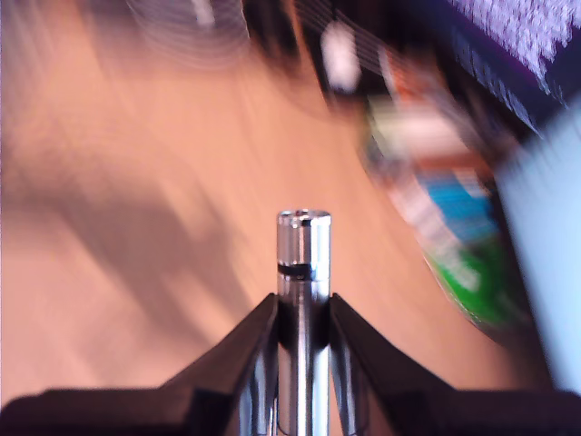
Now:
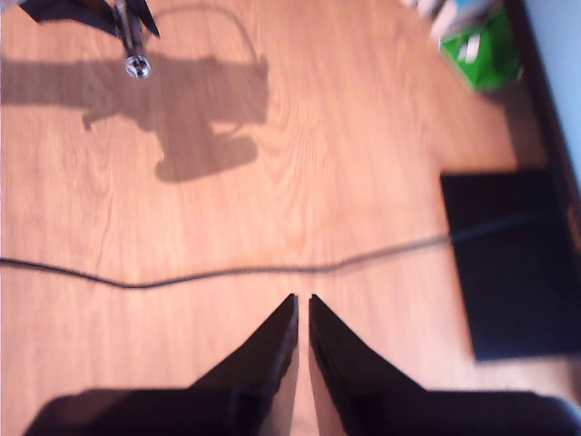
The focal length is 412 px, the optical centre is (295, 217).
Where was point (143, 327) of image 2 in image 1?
out of view
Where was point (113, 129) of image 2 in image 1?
[92, 289]
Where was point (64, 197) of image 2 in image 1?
[9, 357]
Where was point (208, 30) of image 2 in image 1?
[216, 209]
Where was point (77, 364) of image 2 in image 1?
out of view
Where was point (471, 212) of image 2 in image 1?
out of view
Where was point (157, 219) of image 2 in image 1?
hidden
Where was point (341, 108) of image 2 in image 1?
hidden
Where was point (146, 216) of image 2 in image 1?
hidden
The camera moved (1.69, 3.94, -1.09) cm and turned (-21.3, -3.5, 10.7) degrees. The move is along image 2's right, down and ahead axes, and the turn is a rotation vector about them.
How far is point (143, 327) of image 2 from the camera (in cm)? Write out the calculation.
In image 1: out of view, so can't triangulate
Estimated depth ≈ 35.6 cm
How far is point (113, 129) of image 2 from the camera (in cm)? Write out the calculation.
In image 1: (92, 289)
Lens distortion: small
With the camera's turn undone = (92, 289) rotated by (21.3, 3.5, -10.7) degrees = (127, 168)
Parallax in y = 168 - 129 = 39 px
Pixels from centre = 168 - 217 = -49 px
Depth = (focal length × move down - pixels from centre × move ahead) / parallax = (412 × 3.94 - (-49) × (-1.09)) / 39 = (1623.28 - 53.41) / 39 = 1569.87 / 39 = 40.3 cm
